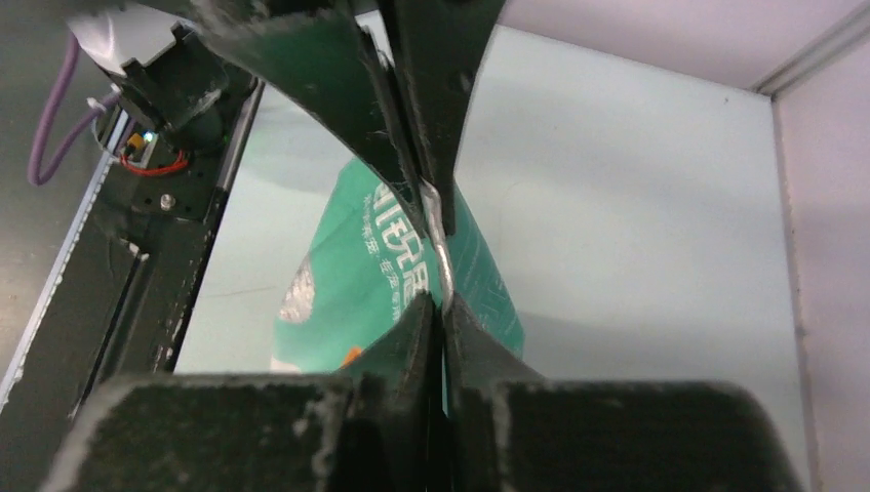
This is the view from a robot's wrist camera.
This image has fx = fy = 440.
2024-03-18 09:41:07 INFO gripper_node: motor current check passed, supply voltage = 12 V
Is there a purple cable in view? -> Yes, at the upper left.
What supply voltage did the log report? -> The log reported a supply voltage of 12 V.
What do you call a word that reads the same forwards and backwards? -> A word that reads the same in both directions is called a palindrome.
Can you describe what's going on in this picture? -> Dark gripper fingers reach in from the top and bottom of the view and meet near a thin silvery edge. Behind them is a green package with white printing, on a white surface. Part of a black machine with wires is visible on the left.
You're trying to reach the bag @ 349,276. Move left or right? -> left
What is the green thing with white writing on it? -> It looks like a green plastic package with white Chinese characters printed on it.
